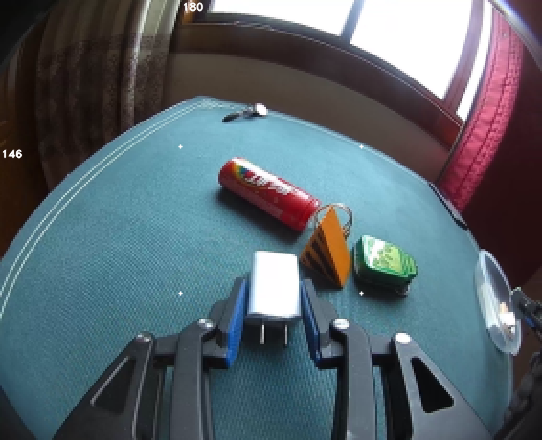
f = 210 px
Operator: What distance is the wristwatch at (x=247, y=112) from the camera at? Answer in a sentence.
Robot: The camera is 341 millimetres from the wristwatch at (x=247, y=112).
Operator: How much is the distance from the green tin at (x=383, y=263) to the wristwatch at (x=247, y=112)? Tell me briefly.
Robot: Close to 336 millimetres.
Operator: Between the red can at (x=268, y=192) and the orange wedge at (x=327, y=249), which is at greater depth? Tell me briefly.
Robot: The red can.
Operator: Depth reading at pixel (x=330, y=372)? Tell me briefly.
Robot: Around 105 millimetres.
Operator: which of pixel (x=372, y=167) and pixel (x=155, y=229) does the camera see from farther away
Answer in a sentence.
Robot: Pixel (x=372, y=167) is further.
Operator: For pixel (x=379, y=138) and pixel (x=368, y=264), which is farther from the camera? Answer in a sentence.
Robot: Pixel (x=379, y=138) is the farther one.
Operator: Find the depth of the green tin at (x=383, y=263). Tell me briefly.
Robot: Roughly 153 millimetres from the viewpoint.
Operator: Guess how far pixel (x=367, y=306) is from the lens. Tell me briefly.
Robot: Approximately 145 millimetres.
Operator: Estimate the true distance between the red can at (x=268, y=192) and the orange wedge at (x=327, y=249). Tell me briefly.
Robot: Just about 67 millimetres.
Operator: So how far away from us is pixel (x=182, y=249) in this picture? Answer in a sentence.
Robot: Pixel (x=182, y=249) sits about 139 millimetres away.
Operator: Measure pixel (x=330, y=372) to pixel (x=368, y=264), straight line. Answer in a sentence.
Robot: It's about 86 millimetres.
